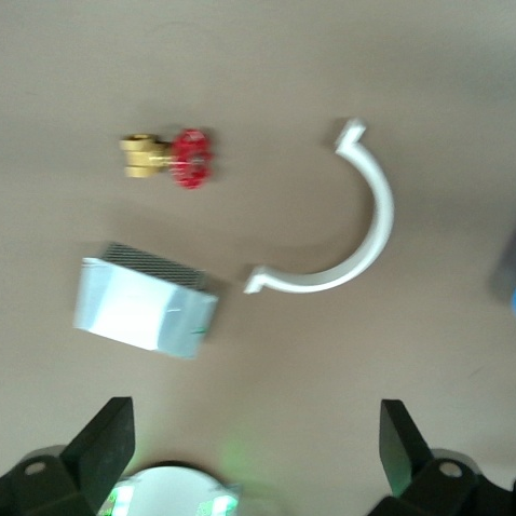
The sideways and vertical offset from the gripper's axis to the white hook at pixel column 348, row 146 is 6.5 centimeters to the right and 14.5 centimeters up.
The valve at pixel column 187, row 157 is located 24.7 centimeters from the end effector's fingertips.
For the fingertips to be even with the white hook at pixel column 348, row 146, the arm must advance 20.6 centimeters.
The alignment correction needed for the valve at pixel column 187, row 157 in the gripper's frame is 6.9 centimeters to the left and 13.4 centimeters up.
